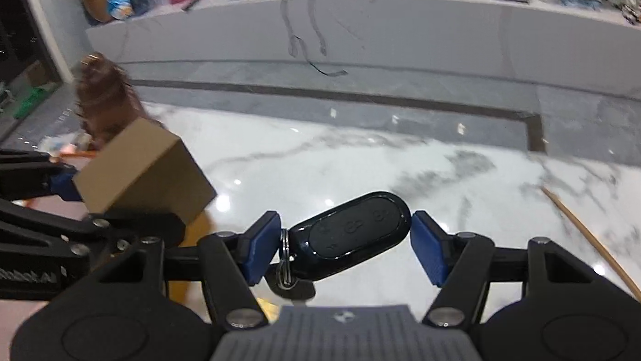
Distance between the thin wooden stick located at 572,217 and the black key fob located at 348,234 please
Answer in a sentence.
The black key fob located at 348,234 lies at a distance from the thin wooden stick located at 572,217 of about 11.8 inches.
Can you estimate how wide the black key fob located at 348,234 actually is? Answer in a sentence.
To grasp the black key fob located at 348,234, the gripper must open about 1.0 inches.
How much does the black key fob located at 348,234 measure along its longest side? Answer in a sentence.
Measured end to end, the black key fob located at 348,234 is approximately 2.1 inches.
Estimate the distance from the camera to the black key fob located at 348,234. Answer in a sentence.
The depth of the black key fob located at 348,234 is 5.4 inches.
